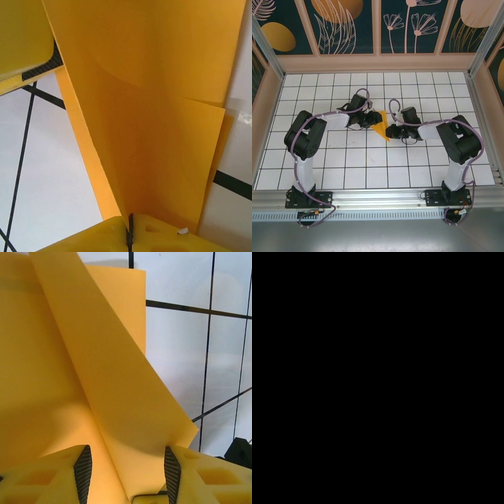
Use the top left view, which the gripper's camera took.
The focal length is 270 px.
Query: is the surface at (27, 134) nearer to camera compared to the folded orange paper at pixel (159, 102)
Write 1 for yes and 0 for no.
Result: 0
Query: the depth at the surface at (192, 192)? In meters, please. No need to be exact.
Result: 0.08
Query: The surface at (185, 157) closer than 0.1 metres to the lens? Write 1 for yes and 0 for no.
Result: 1
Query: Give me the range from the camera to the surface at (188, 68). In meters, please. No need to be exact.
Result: 0.08
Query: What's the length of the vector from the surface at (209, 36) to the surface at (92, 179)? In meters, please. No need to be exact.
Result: 0.07
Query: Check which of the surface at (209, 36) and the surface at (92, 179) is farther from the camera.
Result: surface at (92, 179)
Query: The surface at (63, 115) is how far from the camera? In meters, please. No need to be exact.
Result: 0.13
